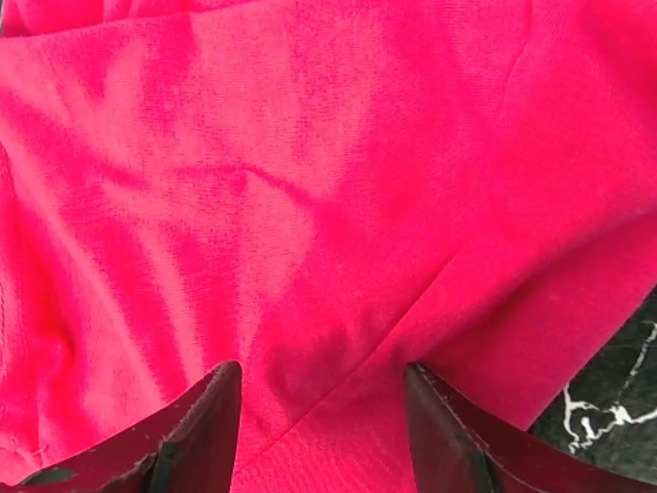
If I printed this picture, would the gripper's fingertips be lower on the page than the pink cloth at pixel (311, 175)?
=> yes
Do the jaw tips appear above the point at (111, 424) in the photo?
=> yes
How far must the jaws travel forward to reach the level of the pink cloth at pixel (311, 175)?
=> approx. 3.8 cm
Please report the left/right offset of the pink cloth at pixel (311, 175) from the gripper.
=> 0.2 cm left
